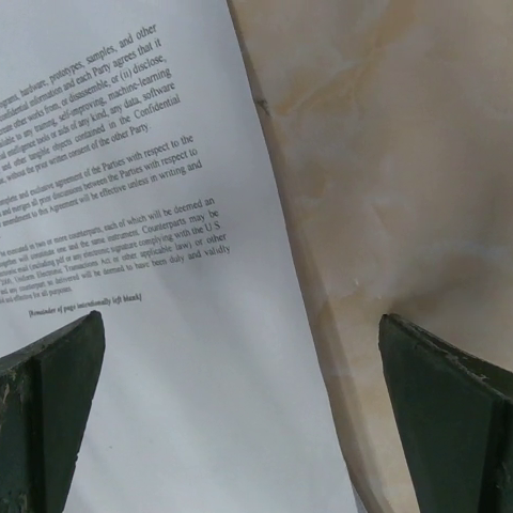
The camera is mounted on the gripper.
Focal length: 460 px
the thin white paper sheet at pixel (50,133) side relative to gripper (left/right): left
end effector approach distance the thin white paper sheet at pixel (50,133) (m): 0.070
